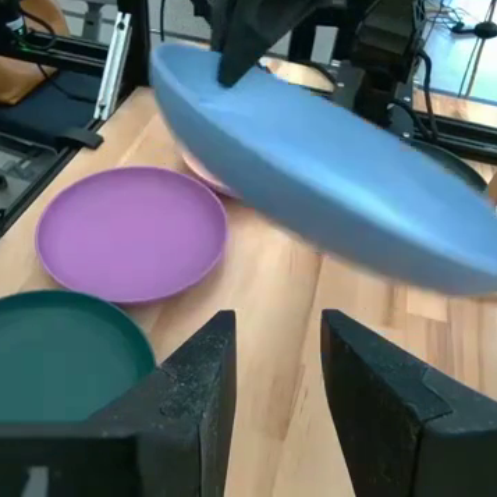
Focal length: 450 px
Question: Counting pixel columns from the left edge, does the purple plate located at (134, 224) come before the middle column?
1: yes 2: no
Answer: 1

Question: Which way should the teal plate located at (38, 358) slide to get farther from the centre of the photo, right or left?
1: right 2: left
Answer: 2

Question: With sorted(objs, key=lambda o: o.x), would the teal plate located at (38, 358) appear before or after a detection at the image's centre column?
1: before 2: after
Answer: 1

